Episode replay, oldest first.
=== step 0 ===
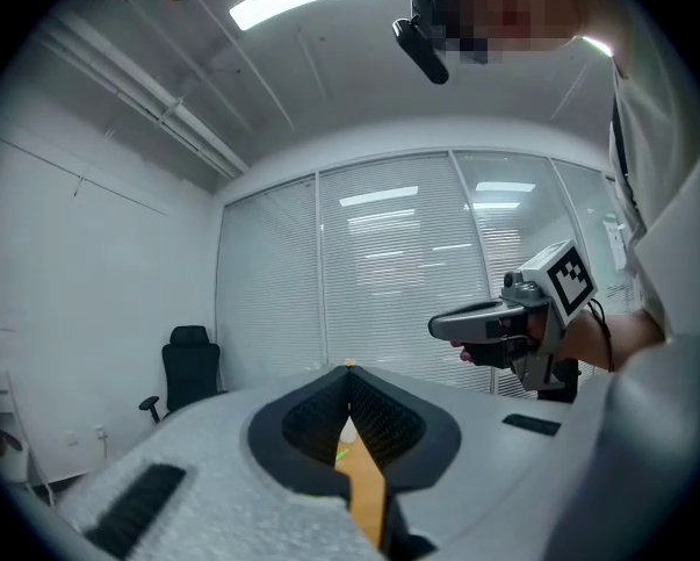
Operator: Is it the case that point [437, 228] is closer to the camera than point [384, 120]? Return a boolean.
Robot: true
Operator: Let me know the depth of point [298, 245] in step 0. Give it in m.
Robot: 1.28 meters
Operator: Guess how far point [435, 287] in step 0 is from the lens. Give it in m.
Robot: 1.04 meters
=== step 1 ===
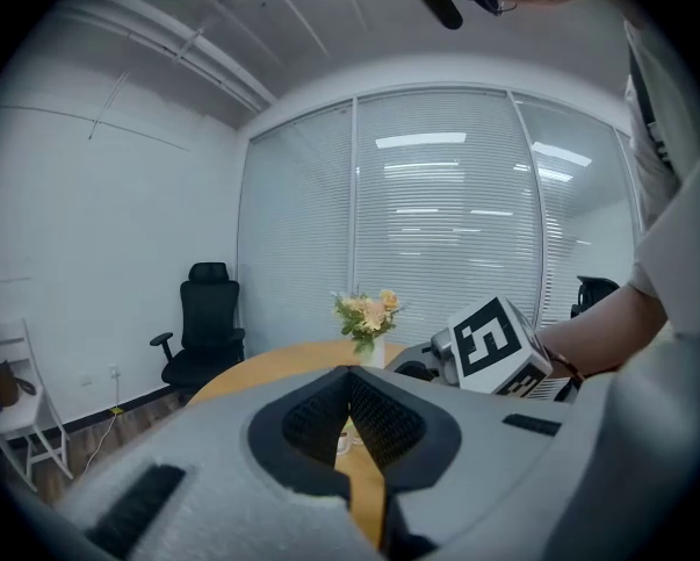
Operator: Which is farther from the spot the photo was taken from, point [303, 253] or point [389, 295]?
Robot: point [303, 253]
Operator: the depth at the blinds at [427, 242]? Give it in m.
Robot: 0.90 meters
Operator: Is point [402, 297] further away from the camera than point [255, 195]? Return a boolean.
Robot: false
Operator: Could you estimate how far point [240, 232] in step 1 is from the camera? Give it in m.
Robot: 1.39 meters
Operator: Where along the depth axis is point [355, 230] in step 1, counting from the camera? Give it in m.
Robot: 1.03 meters
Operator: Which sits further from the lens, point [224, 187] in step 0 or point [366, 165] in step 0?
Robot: point [224, 187] in step 0
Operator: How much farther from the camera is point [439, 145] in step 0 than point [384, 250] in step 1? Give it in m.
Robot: 0.17 meters
